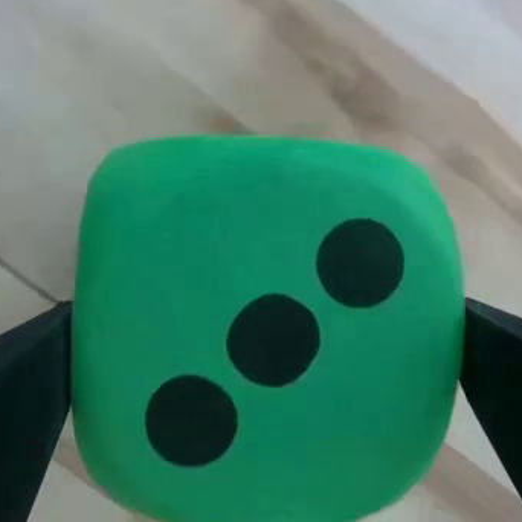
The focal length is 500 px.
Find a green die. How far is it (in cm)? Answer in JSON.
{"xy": [269, 298], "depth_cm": 9.3}
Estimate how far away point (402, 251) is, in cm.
9.5
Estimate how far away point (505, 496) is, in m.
0.19
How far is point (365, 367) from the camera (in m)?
0.10
